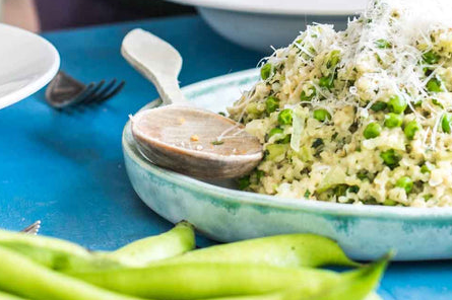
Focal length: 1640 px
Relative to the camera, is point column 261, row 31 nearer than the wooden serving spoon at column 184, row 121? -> nope
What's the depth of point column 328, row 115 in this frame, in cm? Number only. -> 77.6
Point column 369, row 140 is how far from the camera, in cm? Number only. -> 74.2
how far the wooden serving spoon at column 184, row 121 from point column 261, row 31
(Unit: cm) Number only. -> 20.0
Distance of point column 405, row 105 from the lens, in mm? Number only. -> 754
